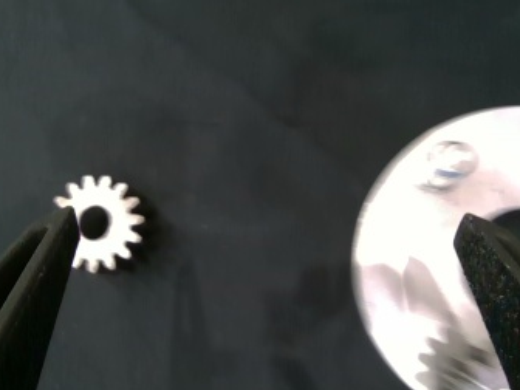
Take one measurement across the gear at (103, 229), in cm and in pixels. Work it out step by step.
Physical size ≈ 4.1 cm
Edge pixels: (89, 176), (115, 269)
Size in pixels = √((115 - 89)² + (269 - 176)²) = 97 px
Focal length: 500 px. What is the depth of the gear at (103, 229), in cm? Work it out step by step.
Distance = focal length · physical size / size in pixels = 500 · 4.1 / 97 = 21.1 cm
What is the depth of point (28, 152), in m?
0.244
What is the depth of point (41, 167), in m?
0.243
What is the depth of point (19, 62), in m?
0.249
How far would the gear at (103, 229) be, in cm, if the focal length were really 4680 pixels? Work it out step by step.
Distance = focal length · physical size / size in pixels = 4680 · 4.1 / 97 = 197.8 cm
